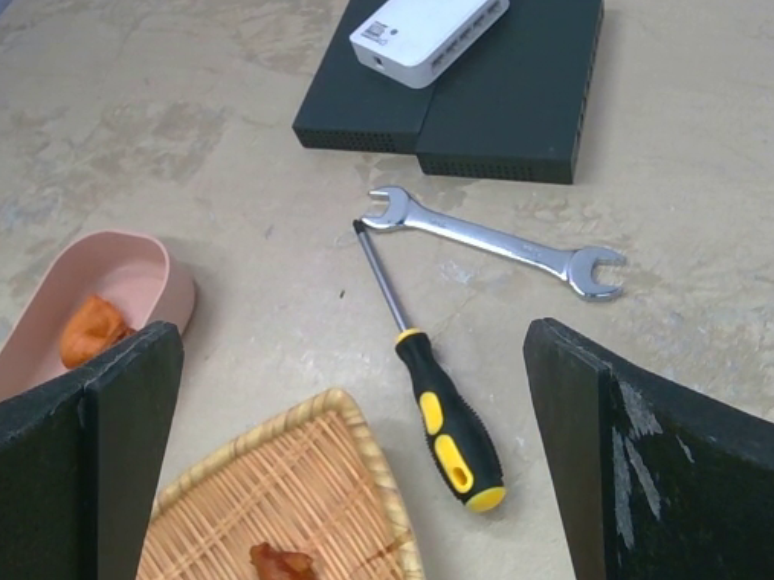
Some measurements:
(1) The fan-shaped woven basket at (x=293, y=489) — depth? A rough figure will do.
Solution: ~14 inches.
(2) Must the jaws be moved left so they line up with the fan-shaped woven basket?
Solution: Yes.
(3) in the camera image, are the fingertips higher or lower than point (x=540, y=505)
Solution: Higher.
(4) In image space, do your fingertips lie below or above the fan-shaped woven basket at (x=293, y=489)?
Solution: Above.
